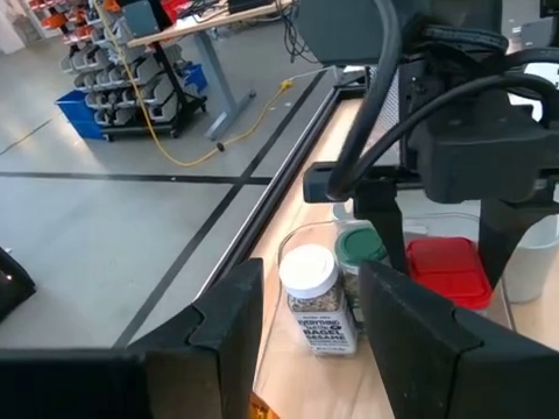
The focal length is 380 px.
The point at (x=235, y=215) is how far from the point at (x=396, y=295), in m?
1.989 metres
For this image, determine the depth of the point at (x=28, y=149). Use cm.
395.2 centimetres
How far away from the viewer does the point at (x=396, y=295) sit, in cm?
8.0 centimetres
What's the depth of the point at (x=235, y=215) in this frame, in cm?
205.1 centimetres
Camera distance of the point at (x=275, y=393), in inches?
13.3 inches
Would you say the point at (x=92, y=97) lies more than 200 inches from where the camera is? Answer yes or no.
No
